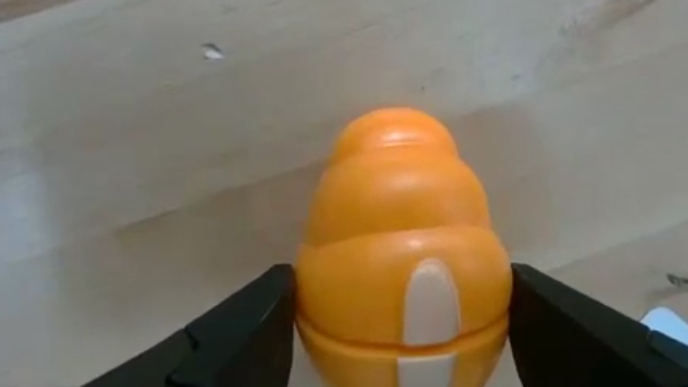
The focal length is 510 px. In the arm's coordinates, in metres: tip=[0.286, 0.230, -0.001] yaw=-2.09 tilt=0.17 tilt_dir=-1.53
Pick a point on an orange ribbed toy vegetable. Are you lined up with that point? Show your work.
Orange ribbed toy vegetable: at (402, 293)
Spot straight below the gripper: (409, 292)
Gap right in the image ≈ -0.006 m
Gap up in the image ≈ 0.009 m
Image right, in the arm's axes = (cos(yaw), sin(yaw)) = (cos(-2.09), sin(-2.09)) = (-0.496, -0.868)
Image up, in the arm's axes = (-sin(yaw), cos(yaw)) = (0.868, -0.496)
Move = gap right × image right + gap up × image up = -0.006 × (-0.496, -0.868) + 0.009 × (0.868, -0.496) = (0.011, 0.001) m
Goal = tip + move = (0.286, 0.230) + (0.011, 0.001) = (0.297, 0.231) m
Distance to move = √(0.011² + 0.001²) = 0.011 m
Lined up (within 0.02 m)? 0.011 < 0.02, so yes
